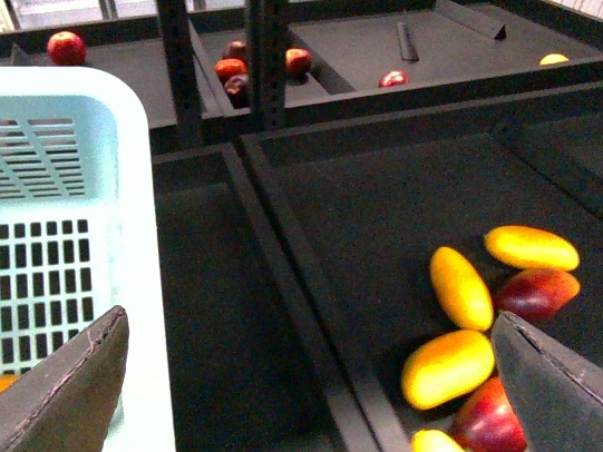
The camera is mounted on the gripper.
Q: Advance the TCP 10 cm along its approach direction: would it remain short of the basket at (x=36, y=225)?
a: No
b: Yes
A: b
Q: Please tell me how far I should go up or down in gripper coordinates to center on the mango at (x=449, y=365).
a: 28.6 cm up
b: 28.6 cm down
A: b
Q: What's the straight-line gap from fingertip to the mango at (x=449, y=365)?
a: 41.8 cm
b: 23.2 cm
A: a
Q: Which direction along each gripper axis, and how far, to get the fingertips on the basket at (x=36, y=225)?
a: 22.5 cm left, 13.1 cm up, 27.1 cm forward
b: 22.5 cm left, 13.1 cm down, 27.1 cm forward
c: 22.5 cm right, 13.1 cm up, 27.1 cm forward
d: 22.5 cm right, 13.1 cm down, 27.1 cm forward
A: b
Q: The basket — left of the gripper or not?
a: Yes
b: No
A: a
